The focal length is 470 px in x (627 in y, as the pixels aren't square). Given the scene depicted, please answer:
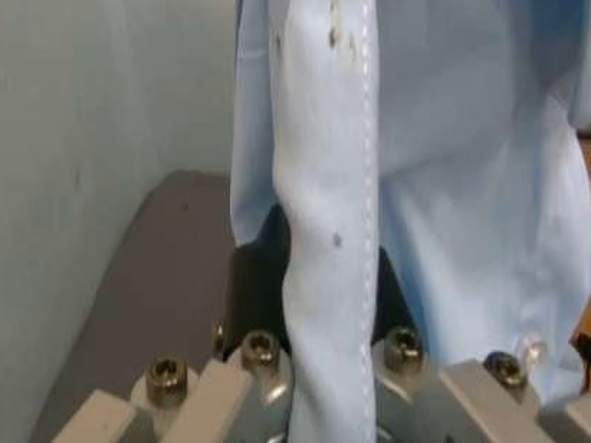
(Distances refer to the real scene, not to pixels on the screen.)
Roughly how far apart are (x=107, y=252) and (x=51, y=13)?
0.857 ft

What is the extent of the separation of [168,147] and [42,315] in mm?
314

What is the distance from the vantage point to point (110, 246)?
0.696m

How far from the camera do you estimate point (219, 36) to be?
2.251ft

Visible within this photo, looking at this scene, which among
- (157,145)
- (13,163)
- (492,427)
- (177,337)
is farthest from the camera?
(157,145)

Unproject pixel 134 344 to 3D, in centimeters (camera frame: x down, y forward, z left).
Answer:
(12.5, 61.3, 21.8)

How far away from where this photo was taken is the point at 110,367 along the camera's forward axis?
59.3 cm

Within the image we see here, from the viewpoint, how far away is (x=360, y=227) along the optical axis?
9.6cm

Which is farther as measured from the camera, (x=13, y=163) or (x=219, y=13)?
(x=219, y=13)

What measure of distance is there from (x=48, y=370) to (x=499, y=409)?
614 millimetres

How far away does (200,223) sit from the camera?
0.740m

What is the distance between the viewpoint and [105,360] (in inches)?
23.67

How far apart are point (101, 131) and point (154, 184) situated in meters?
0.146

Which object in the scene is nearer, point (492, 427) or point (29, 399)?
point (492, 427)

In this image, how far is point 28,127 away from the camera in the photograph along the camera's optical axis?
535mm

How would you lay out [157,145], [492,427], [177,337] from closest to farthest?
[492,427]
[177,337]
[157,145]

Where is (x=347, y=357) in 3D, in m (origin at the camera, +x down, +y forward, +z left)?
(0.020, 0.092, -0.010)

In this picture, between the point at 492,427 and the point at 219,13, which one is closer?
the point at 492,427

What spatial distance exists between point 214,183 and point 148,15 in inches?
8.95

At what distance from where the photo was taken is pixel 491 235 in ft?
0.529

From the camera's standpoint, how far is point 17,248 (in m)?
0.520

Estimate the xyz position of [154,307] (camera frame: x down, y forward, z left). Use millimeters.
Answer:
(91, 646, 200)

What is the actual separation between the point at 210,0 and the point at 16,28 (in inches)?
10.10
